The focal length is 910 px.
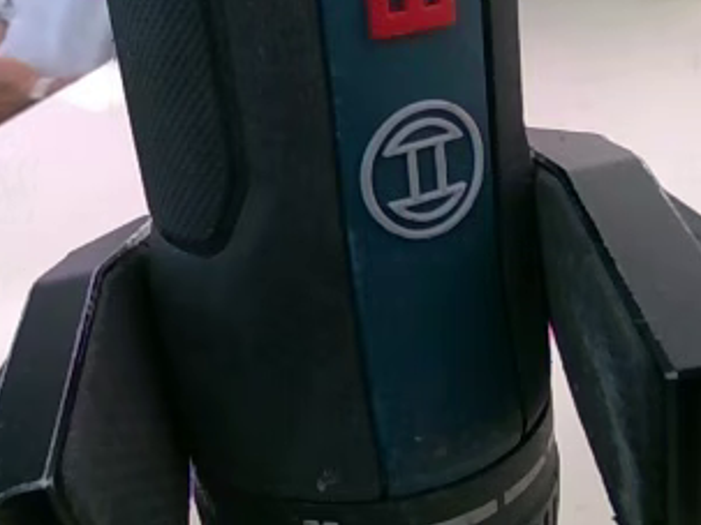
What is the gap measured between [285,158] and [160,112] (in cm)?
1.2

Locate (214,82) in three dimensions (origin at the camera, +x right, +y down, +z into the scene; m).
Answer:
(-0.010, -0.014, 0.067)

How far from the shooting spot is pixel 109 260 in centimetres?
8.0

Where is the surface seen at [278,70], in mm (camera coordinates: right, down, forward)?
(-5, -14, 66)

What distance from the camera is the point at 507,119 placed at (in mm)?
74

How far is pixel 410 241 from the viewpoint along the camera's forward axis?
0.241ft

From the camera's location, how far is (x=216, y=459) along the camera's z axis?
0.085 m

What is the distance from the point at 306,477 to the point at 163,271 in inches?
0.87

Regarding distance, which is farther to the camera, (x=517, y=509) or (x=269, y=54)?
(x=517, y=509)

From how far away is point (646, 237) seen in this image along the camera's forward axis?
6.9 centimetres

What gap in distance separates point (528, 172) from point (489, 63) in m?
0.012

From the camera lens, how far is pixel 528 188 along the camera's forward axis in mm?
80

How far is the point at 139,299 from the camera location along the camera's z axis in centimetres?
8.2

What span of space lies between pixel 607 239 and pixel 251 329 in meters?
0.029

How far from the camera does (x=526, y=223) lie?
8.0 cm

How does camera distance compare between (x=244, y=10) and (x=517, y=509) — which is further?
(x=517, y=509)

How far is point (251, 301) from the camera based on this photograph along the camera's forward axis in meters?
0.075

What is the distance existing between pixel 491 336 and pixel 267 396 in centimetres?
2.0

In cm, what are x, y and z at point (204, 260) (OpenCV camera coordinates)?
(-1.2, 0.0, 7.5)
